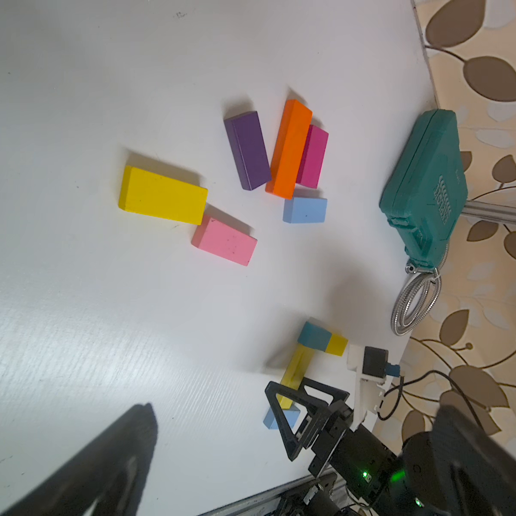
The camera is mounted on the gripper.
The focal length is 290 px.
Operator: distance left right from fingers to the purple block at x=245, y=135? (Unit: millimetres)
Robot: 44 millimetres to the left
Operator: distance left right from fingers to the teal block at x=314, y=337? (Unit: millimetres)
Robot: 28 millimetres to the right
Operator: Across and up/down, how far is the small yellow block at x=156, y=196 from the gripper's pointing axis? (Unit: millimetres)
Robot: 103 millimetres to the left / 29 millimetres up
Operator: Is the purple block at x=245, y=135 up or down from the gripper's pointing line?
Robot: up
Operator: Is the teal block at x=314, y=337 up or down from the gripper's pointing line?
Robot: down
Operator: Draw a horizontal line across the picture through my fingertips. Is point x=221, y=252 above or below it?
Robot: above
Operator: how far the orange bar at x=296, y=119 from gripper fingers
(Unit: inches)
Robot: about 10.4 inches
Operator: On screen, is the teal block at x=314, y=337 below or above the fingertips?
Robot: above
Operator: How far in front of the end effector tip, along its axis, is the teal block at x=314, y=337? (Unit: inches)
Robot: about 10.2 inches
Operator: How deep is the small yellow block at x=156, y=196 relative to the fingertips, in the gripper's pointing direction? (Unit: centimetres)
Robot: about 14.8 centimetres
